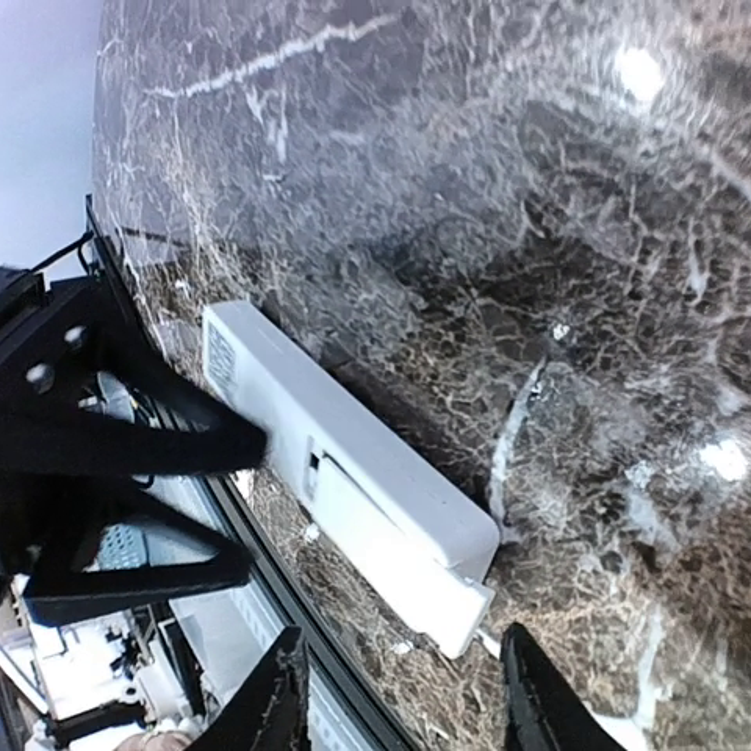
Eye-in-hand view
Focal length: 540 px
Input: How far must the arm move sideways so the gripper is aligned with the QR code at (219, 351)?
[1] left by 3 inches [2] right by 3 inches
Output: [1]
Input: Project the fingertip-to-QR code at (219, 351) vector onto the approach axis: how long is it?
[1] 2 inches [2] 10 inches [3] 5 inches [4] 21 inches
Output: [3]
